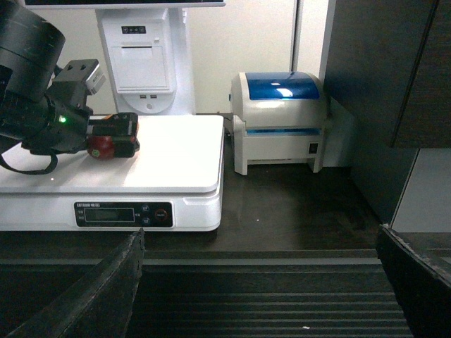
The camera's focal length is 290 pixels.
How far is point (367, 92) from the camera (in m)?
0.337
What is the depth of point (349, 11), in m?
0.387
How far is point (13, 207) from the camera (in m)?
0.380
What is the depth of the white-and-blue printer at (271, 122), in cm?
51.4
